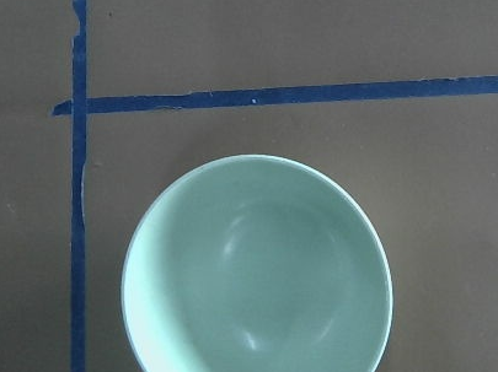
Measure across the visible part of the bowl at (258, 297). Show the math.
True span ≈ 13.7 cm
Opposite edges: (122, 281), (390, 281)
Apparent span = 390 - 122 = 268 px
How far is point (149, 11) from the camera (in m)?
0.36
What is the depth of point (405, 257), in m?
0.33
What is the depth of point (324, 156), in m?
0.34
